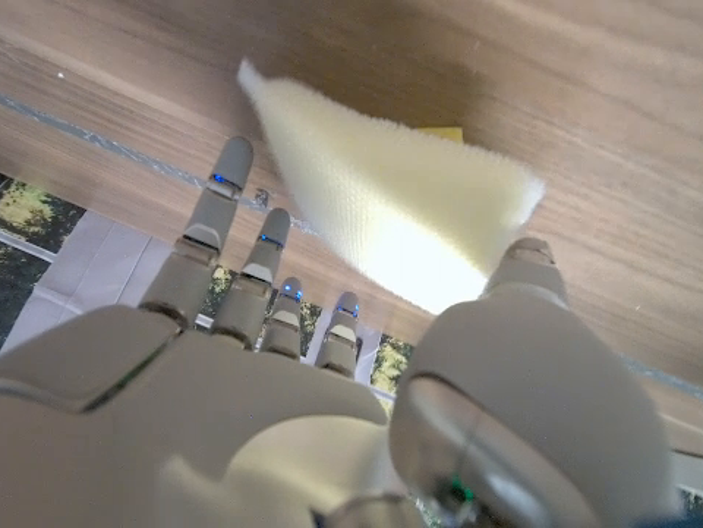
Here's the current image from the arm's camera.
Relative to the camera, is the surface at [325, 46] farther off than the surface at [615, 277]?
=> Nope.
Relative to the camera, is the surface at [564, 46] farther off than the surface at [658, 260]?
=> Nope.
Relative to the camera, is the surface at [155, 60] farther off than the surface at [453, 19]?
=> Yep.
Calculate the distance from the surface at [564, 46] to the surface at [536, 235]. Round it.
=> 9 cm.
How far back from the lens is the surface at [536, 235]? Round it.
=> 17 cm.
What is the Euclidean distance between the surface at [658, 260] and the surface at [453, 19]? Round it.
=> 14 cm.
